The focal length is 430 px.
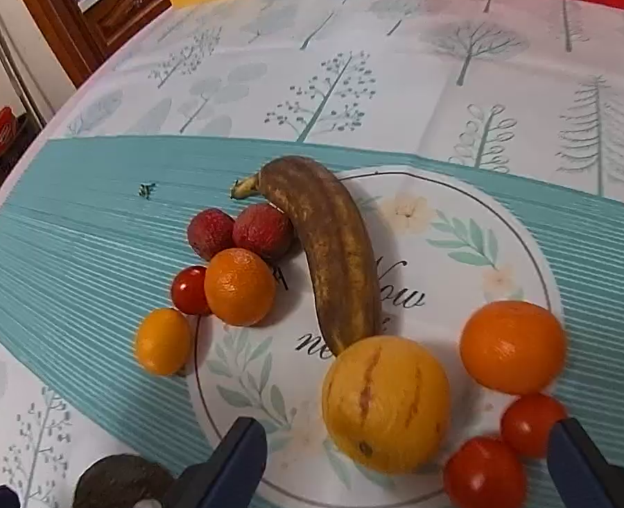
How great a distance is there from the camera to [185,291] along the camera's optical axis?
230mm

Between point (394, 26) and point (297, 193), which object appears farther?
point (394, 26)

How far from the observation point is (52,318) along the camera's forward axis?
0.289 meters

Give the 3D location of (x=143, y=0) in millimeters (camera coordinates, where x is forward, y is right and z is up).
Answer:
(1303, -681, 951)

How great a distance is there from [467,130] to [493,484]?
0.740 ft

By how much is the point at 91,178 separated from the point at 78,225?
58mm

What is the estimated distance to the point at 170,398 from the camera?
8.67 inches

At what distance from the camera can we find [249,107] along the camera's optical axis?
351mm

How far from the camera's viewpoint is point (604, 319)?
17.3cm

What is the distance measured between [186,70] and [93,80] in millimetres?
223

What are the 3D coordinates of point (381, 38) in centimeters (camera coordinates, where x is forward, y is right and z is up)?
(36.8, 5.6, 20.9)

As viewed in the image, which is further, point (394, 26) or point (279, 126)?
point (394, 26)

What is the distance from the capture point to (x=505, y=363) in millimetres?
146

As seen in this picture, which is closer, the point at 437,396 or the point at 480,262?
the point at 437,396

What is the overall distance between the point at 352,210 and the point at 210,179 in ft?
0.465

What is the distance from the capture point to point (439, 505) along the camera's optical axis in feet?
0.501

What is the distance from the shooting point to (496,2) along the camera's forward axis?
0.377 m
